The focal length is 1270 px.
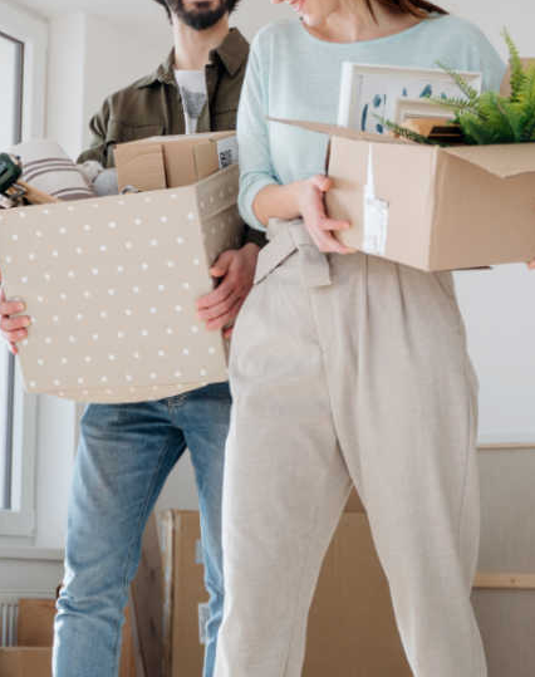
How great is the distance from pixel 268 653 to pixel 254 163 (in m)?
0.61

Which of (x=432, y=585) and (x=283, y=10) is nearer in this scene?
(x=432, y=585)

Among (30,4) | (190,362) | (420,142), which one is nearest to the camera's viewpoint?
(420,142)

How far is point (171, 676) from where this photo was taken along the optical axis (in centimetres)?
335

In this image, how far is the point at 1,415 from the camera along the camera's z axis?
4005 mm

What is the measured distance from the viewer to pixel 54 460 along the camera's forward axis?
3963 mm

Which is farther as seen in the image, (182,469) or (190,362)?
(182,469)

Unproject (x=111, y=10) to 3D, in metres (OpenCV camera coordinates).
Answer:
(-0.51, -1.07, 4.20)

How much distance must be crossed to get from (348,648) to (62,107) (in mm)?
1965

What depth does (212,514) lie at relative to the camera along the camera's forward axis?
184 cm

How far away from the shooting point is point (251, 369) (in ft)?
4.96

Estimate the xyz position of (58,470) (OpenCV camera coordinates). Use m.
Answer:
(-0.65, 0.41, 3.94)

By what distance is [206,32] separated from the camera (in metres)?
2.00

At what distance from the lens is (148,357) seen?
1677 millimetres

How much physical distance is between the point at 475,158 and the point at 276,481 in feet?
1.50

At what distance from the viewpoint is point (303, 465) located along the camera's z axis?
4.89 feet

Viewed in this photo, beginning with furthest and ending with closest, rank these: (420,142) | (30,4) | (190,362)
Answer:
(30,4)
(190,362)
(420,142)

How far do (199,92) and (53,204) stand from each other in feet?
1.40

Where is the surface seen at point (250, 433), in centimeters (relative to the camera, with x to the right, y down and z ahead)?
(-2, 11, 150)

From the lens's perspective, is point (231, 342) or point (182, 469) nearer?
point (231, 342)

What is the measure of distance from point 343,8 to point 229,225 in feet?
1.05

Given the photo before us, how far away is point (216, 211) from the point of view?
1672 mm

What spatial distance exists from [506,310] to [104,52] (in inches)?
62.8
